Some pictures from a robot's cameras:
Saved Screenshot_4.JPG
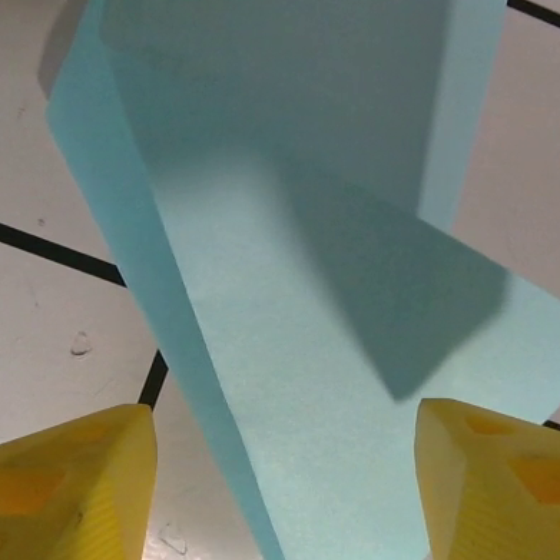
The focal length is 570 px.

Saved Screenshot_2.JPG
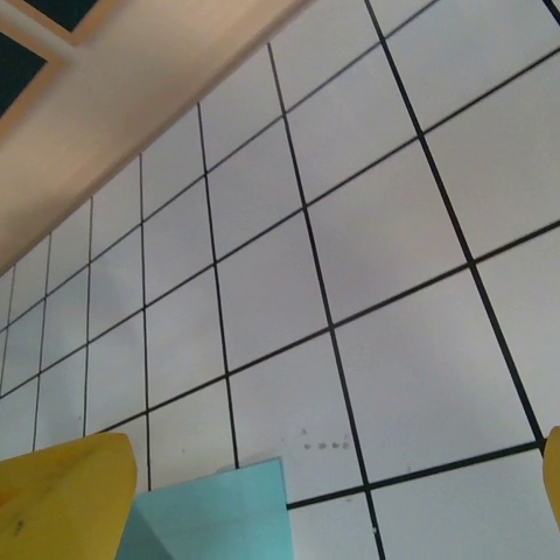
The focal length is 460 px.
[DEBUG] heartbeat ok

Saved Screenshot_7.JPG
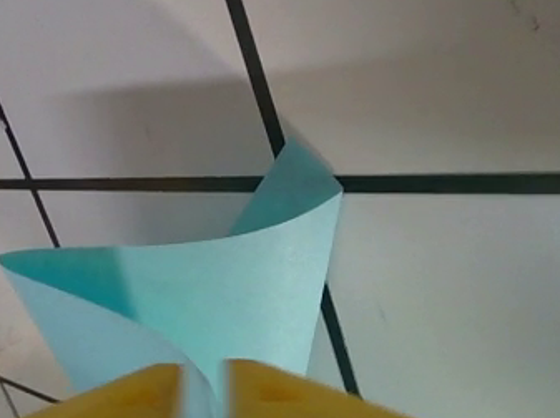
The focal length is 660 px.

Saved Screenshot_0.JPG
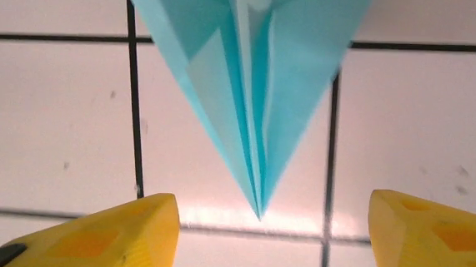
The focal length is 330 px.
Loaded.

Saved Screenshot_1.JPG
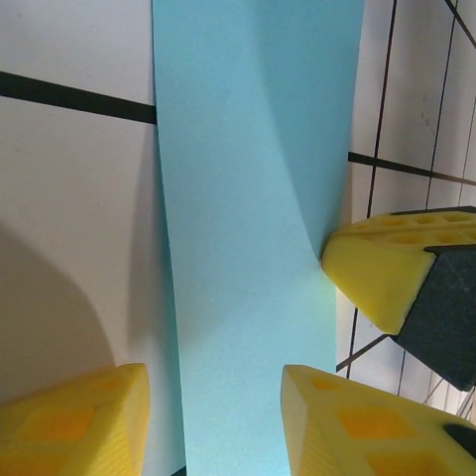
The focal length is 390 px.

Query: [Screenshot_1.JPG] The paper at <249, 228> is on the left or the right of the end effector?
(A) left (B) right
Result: B
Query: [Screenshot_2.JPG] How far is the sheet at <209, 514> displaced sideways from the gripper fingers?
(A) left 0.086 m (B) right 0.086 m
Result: A
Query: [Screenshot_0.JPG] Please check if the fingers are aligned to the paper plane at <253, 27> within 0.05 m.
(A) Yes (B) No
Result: A
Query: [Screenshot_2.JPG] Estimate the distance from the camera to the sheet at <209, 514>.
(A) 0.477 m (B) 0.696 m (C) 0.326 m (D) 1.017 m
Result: C
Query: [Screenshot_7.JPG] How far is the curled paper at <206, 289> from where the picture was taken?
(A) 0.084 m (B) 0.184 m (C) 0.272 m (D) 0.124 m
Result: D
